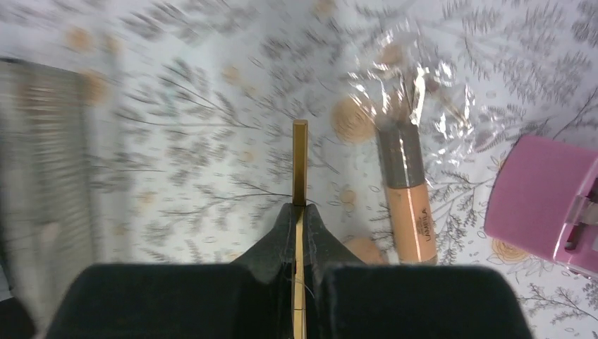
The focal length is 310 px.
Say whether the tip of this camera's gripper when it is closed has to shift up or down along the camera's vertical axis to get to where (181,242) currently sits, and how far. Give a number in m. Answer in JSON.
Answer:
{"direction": "down", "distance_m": 0.044}

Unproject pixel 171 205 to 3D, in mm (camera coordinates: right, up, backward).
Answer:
(-114, -29, -267)

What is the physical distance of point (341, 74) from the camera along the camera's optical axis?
0.809 feet

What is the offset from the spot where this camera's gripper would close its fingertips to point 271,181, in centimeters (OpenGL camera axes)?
(-2.6, 1.1, -11.3)

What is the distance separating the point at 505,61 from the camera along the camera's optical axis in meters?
0.244

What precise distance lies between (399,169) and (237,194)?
0.136 metres

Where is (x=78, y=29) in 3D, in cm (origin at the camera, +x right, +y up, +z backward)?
(-17.8, 11.5, -24.1)

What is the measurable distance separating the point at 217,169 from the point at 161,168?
0.049m

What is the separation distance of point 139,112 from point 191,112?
0.142 feet

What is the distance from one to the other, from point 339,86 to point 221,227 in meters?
0.158

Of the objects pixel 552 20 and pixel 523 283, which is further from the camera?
pixel 523 283

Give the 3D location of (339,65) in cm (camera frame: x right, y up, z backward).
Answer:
(3.0, 8.7, -24.5)

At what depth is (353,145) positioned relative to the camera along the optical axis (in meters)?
0.257

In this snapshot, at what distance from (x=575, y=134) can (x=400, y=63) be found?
0.526ft

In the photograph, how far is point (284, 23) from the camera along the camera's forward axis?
240 mm

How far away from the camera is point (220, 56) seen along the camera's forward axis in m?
0.244

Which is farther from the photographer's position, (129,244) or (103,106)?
(129,244)

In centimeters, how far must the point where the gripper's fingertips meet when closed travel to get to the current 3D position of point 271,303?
10.1

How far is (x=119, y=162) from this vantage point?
260 millimetres

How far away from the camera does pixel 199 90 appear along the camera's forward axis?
24.9cm

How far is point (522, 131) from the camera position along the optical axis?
0.254m

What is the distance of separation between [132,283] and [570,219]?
10.05 inches

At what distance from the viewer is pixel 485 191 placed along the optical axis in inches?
10.37

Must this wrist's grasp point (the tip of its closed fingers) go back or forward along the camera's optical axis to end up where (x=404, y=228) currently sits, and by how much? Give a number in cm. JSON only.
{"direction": "forward", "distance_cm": 9.3}

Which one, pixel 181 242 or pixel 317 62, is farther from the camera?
pixel 181 242
